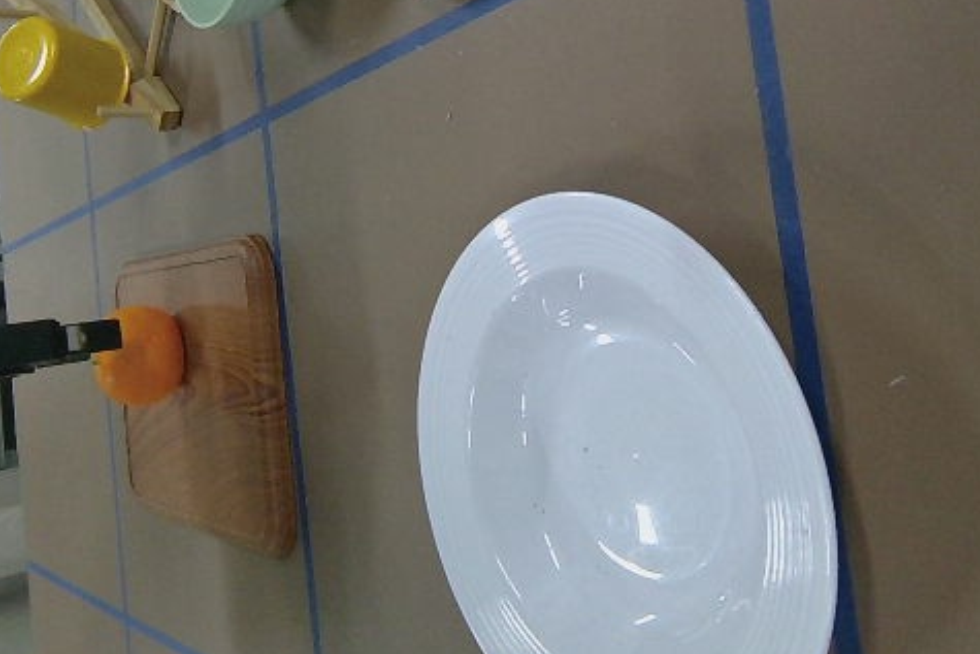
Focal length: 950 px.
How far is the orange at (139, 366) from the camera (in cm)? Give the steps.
True size ≈ 7.4 cm
Edges: (139, 306), (139, 405)
Apparent size = 405 − 306 = 99 px
Distance = focal length × true size ÷ apparent size = 950 × 7.4 ÷ 99 = 71.0 cm
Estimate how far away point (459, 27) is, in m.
0.472
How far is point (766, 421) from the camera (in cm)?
30.3
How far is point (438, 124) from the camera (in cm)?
48.9
